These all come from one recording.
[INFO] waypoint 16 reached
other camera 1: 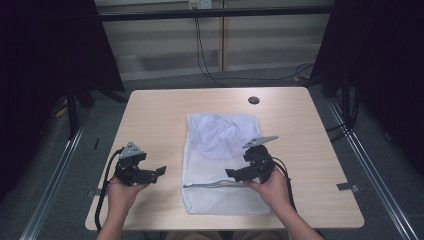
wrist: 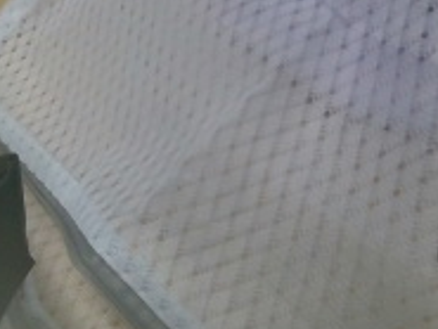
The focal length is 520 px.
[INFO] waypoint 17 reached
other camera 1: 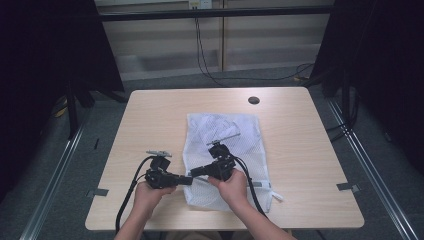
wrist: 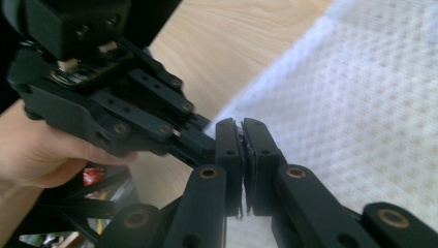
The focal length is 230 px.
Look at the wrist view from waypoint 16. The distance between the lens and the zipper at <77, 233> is 179 millimeters.
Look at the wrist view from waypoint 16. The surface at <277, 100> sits 179 millimeters from the camera.
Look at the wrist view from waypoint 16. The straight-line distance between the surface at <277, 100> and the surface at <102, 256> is 80 millimeters.
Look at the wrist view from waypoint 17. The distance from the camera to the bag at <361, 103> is 140 millimeters.
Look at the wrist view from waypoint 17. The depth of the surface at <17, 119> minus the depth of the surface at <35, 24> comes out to 26 millimeters.
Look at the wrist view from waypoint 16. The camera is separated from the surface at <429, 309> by 143 millimeters.
